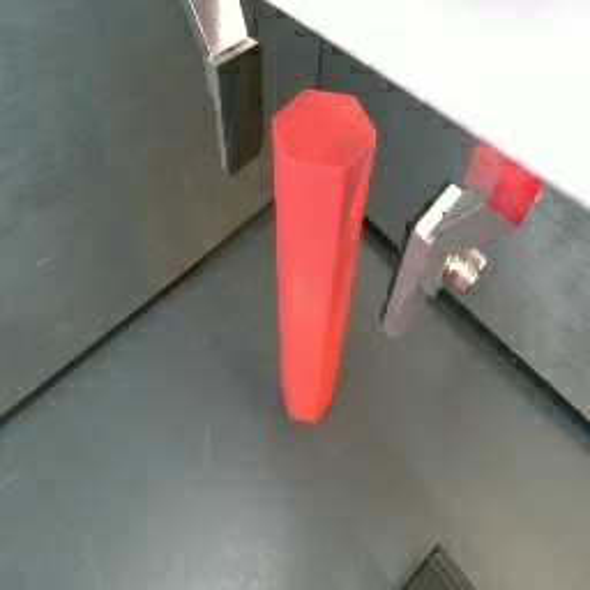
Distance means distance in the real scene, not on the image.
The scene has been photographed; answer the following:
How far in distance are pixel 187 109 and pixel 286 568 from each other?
235 millimetres

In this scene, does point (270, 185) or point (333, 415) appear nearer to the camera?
point (333, 415)

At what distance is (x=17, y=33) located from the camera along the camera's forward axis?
21.2 centimetres

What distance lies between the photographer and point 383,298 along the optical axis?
26.8cm

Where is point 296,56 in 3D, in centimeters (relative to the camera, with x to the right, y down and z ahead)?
(0.7, -15.3, 30.4)

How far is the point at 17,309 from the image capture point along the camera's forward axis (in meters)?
0.219

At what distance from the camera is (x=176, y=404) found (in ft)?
0.759

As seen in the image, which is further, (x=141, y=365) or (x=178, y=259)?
(x=178, y=259)

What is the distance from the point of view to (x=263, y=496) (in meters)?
0.207

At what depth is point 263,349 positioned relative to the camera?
0.249 meters

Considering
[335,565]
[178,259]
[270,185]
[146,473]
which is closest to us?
[335,565]

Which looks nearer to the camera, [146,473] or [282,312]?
[282,312]

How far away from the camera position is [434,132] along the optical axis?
0.264m

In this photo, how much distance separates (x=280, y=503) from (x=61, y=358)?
0.156 metres

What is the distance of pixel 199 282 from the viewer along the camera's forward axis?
0.902 feet

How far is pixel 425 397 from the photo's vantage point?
23.3cm

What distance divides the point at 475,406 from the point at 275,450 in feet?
0.426

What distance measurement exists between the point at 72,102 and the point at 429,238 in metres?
0.230

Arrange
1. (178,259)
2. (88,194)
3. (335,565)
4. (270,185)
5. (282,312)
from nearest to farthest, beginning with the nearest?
1. (282,312)
2. (335,565)
3. (88,194)
4. (178,259)
5. (270,185)

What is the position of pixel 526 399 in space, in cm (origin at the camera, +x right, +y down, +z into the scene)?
(15.5, 5.0, 23.2)

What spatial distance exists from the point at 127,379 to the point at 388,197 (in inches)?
8.43

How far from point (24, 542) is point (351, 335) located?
213 millimetres

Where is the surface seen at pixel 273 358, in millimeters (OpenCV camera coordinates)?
(-10, 31, 247)
